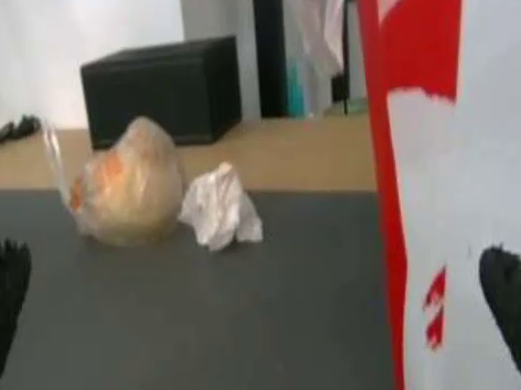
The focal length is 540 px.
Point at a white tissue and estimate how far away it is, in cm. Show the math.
Pixel: (219, 212)
Edge pixels: (192, 227), (249, 198)
Apparent span = √((249 − 192)² + (227 − 198)²) = 64 px
True span ≈ 5.3 cm
Distance from the camera = focal length × true span / apparent span = 540 × 5.3 / 64 = 44.7 cm
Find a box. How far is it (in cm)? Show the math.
Pixel: (183, 85)
Edge pixels: (87, 105), (239, 87)
Apparent span = √((239 − 87)² + (105 − 87)²) = 153 px
True span ≈ 22.3 cm
Distance from the camera = focal length × true span / apparent span = 540 × 22.3 / 153 = 78.7 cm
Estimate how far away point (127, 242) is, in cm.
48.5
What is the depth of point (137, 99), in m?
0.755
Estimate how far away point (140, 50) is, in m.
0.810
